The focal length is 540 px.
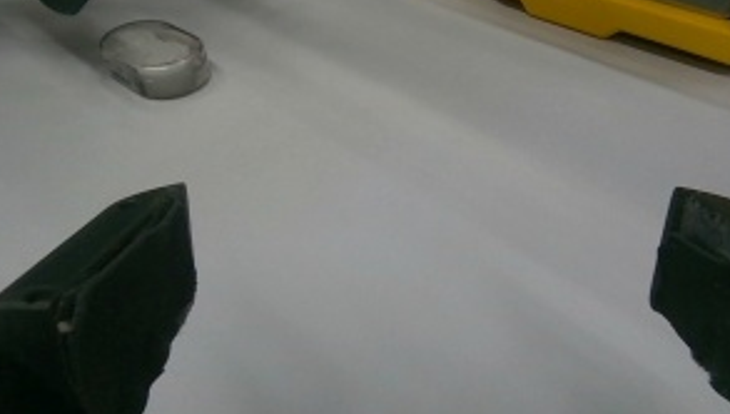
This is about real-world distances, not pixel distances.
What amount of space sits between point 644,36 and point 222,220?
0.800ft

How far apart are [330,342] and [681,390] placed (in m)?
0.103

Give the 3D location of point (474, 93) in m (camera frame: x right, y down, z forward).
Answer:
(0.055, -0.057, 0.270)

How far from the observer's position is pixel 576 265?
190 mm

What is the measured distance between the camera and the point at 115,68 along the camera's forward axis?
277 millimetres

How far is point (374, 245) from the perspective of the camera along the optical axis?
0.653 feet

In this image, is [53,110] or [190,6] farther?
[190,6]

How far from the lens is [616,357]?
16.4 centimetres

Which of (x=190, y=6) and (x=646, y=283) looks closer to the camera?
(x=646, y=283)

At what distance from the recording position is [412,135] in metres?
0.247

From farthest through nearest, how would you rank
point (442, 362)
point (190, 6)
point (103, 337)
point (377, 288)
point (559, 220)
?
point (190, 6) → point (559, 220) → point (377, 288) → point (442, 362) → point (103, 337)

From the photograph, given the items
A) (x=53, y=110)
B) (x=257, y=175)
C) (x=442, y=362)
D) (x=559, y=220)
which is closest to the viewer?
(x=442, y=362)

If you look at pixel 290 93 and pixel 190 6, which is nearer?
pixel 290 93

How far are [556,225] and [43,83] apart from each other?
26.9 centimetres

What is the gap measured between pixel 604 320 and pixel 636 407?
1.13 inches

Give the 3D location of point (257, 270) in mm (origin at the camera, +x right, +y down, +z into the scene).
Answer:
(-38, 22, 192)

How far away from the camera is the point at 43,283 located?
0.063 meters

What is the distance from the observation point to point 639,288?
0.182 metres

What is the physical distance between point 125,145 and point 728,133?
0.274 m

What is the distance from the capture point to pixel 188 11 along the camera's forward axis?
1.145 ft

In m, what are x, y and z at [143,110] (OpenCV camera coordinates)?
(-0.110, -0.048, 0.266)

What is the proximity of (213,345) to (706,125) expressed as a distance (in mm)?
233

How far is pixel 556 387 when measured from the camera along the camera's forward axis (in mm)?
158
